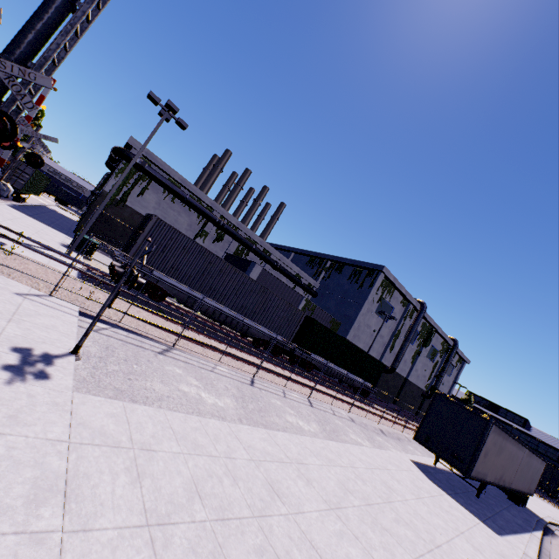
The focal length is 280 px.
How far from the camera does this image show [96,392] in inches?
229

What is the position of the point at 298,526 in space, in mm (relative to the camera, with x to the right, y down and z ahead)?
(308, 4052, 4590)

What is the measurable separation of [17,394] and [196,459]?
281cm

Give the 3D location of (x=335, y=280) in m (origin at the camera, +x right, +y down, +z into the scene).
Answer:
(8.65, 0.20, 42.94)

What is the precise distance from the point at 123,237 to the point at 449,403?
30.8 m

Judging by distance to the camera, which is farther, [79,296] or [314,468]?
[79,296]

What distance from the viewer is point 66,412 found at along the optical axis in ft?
13.6

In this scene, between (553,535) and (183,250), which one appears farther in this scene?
(553,535)

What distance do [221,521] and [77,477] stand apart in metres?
1.94

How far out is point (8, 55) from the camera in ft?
20.4

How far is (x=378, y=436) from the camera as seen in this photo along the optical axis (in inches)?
680

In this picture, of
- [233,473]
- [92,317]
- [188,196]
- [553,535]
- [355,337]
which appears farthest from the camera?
[355,337]

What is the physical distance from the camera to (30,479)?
2947 mm

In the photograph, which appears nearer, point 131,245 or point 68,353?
point 68,353

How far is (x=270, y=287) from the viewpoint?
30531 millimetres

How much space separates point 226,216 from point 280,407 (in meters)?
26.7

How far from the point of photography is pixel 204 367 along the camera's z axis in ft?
33.9

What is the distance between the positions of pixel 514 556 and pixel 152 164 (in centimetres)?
3560

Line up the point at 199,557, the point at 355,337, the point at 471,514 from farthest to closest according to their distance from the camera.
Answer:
the point at 355,337 → the point at 471,514 → the point at 199,557

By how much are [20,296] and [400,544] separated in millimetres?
10410

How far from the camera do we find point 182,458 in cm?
459

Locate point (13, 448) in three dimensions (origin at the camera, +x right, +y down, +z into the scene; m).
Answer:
(-3.02, 1.92, 3.17)

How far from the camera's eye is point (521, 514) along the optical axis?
54.7ft
